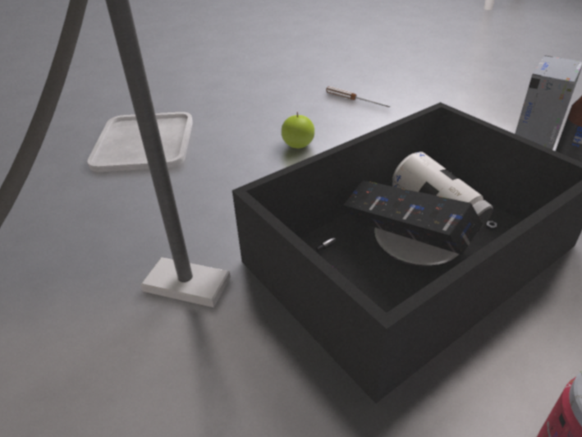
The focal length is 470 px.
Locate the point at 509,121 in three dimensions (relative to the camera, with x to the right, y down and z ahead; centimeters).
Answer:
(43.5, -19.3, 92.9)

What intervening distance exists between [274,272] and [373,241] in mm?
172

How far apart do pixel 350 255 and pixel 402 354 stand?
206 millimetres

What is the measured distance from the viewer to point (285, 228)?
1.678 ft

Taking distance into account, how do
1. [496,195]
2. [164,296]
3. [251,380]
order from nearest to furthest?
[251,380] < [164,296] < [496,195]

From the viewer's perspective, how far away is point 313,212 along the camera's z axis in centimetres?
66.7

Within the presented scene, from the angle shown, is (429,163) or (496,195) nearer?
(429,163)

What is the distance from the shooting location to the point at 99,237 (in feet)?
2.28

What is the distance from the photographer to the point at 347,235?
67.6cm

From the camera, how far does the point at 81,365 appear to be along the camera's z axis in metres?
0.53

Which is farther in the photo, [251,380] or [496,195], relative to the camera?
[496,195]

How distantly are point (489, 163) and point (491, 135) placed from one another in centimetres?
4.3

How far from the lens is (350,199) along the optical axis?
2.161ft

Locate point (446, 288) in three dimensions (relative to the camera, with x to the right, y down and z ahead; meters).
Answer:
(0.145, 0.066, 0.441)

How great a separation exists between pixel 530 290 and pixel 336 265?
0.800 ft

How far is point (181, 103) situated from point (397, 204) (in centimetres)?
62.6

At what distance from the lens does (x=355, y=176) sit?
682 mm

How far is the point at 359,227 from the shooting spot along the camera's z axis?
0.69 metres

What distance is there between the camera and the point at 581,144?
0.71 metres

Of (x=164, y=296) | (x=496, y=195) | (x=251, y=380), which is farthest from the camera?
(x=496, y=195)

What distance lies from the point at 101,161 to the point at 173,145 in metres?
0.13

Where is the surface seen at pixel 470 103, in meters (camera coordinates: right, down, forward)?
(0.382, -0.243, 0.994)
